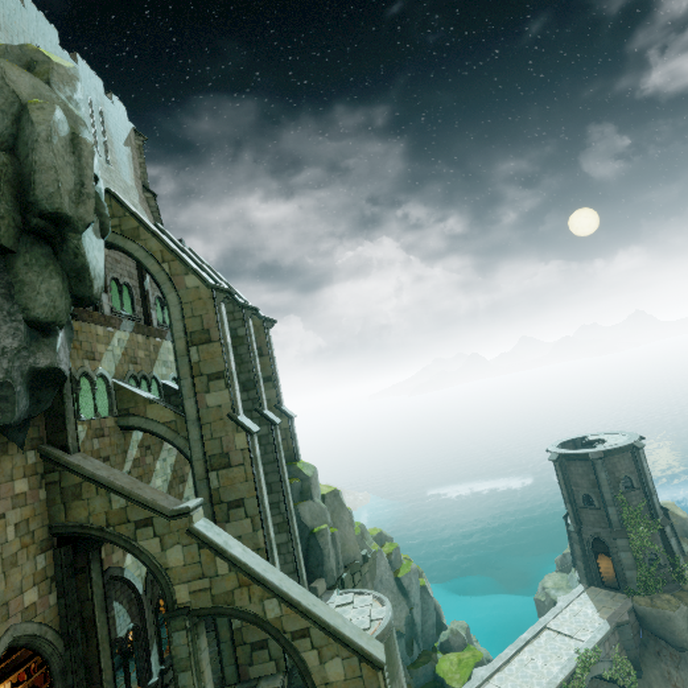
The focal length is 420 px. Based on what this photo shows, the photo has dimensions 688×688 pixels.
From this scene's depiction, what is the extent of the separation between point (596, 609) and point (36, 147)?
38.9 m

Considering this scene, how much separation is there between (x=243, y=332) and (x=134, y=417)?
6768 mm

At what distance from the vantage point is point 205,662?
13.9m

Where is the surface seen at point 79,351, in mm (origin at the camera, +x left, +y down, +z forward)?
(10303, 235, 17348)

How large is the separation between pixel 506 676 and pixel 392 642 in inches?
449

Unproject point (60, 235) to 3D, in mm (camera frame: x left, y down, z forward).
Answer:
(8350, -3258, 12902)

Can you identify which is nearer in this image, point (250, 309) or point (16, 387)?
point (16, 387)

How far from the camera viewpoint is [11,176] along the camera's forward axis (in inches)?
465

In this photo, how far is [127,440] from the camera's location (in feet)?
63.4

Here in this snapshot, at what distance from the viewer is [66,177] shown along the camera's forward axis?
41.2ft

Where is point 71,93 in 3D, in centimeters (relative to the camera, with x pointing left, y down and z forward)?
(915, -854, 1444)

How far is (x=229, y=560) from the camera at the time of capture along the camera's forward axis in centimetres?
1381

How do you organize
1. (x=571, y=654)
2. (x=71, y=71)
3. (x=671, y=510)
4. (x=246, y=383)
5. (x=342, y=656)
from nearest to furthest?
(x=342, y=656), (x=71, y=71), (x=246, y=383), (x=571, y=654), (x=671, y=510)

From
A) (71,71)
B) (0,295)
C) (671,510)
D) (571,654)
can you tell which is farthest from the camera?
(671,510)

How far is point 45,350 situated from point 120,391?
6.50 metres

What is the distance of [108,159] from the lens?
2518cm

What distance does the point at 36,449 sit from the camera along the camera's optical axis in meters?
14.4

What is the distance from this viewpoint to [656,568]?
96.4 feet

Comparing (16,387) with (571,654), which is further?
(571,654)

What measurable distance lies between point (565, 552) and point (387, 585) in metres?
21.5

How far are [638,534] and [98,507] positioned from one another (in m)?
33.9

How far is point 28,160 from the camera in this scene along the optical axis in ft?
39.7
